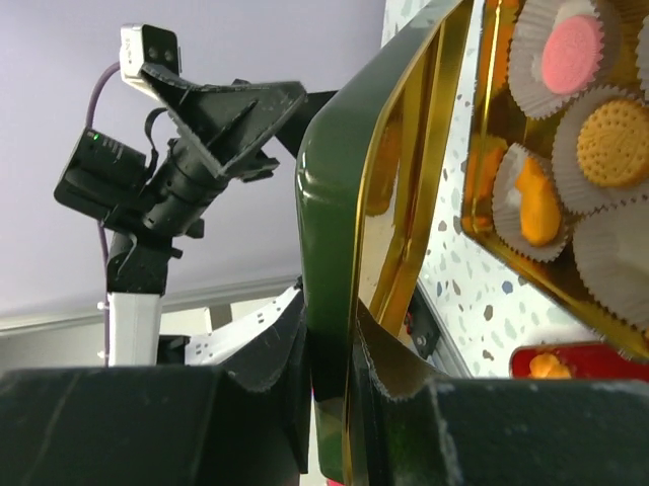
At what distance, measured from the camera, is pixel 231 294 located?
88.7 centimetres

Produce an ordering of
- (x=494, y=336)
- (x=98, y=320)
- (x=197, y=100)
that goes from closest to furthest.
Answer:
(x=197, y=100) < (x=494, y=336) < (x=98, y=320)

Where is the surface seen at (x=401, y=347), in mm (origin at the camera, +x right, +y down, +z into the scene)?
(15, 22, 89)

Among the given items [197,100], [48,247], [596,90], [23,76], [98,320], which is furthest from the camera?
[98,320]

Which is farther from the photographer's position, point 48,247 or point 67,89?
point 48,247

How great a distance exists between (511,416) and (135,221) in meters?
0.400

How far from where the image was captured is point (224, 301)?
0.893 m

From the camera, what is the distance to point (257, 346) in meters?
0.090

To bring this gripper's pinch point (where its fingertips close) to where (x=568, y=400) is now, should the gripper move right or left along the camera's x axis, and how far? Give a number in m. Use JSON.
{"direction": "right", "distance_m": 0.021}

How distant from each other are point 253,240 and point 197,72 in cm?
35.0

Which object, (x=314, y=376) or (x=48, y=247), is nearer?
(x=314, y=376)

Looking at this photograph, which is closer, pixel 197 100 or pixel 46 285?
pixel 197 100

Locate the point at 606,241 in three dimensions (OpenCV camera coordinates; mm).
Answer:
(161, -5, 231)

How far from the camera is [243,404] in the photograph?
4.4 cm

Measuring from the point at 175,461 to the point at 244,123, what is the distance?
0.919 ft

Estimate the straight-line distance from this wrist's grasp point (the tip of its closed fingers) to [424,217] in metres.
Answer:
0.138

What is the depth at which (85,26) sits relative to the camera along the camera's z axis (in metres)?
0.525

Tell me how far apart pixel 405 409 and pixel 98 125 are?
2.350 ft

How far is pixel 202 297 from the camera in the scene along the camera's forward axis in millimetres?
875

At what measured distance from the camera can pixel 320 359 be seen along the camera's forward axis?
105mm

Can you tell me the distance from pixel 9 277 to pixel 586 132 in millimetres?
938

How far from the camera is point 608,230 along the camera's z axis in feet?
0.753

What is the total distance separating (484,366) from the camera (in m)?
0.416

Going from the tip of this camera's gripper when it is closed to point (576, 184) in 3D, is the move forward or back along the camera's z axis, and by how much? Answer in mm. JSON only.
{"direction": "forward", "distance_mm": 92}

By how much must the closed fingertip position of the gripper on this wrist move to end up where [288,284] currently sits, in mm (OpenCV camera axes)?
(-99, 61, 761)

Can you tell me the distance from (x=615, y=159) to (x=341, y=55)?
501mm

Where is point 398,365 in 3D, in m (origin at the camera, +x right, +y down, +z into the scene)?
(0.013, 0.023, 0.078)
